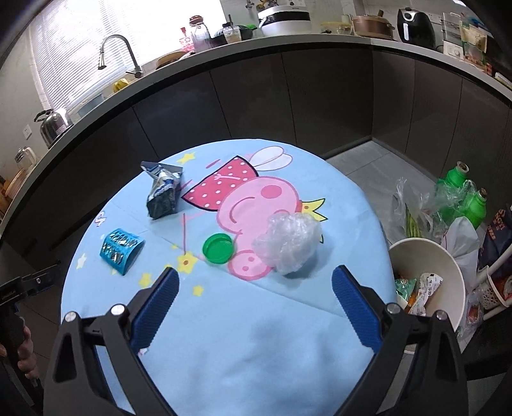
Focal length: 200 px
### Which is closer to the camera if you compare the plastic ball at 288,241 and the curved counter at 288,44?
The plastic ball.

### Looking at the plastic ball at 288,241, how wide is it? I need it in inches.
Approximately 2.0 inches.

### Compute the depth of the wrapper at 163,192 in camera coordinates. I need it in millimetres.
Approximately 266 millimetres.

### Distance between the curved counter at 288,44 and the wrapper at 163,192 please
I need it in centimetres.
Approximately 88.5 centimetres.

